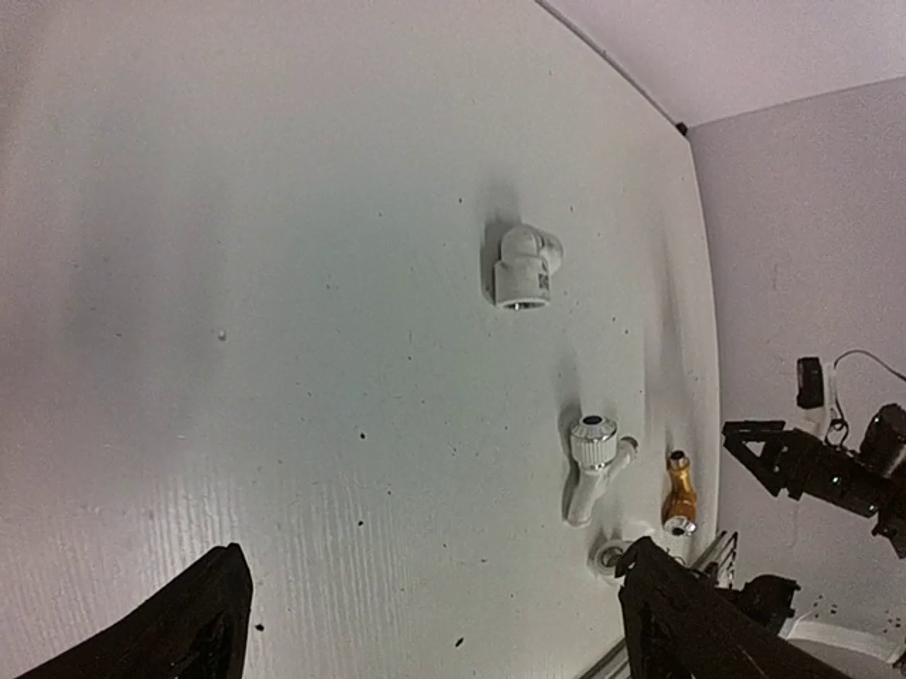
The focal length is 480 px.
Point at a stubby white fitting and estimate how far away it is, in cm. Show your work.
Position in the image: (530, 251)
Opposite edges: (497, 262), (550, 277)
Size in the image = √((550 − 497)² + (277 − 262)²) = 55 px
True size ≈ 3.7 cm
Distance from the camera = focal length × true size / size in the image = 480 × 3.7 / 55 = 32.3 cm
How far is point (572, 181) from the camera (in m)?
0.423
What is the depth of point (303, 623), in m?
0.211
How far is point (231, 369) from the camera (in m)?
0.204
